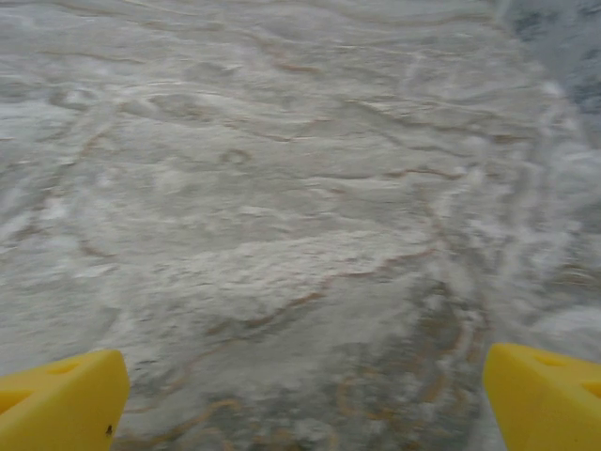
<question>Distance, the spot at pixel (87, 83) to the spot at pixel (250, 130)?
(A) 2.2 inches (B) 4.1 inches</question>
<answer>B</answer>
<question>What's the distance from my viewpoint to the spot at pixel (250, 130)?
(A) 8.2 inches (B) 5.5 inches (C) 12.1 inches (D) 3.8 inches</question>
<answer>A</answer>
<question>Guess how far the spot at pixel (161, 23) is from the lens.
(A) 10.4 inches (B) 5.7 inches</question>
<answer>A</answer>
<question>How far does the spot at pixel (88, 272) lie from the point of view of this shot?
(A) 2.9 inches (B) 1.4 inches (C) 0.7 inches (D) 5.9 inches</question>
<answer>D</answer>
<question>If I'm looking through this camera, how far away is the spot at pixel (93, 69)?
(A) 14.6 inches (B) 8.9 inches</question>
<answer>B</answer>
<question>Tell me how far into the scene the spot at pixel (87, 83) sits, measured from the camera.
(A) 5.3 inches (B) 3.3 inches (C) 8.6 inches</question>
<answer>C</answer>
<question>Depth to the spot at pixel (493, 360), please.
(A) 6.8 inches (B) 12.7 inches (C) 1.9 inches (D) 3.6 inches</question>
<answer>D</answer>
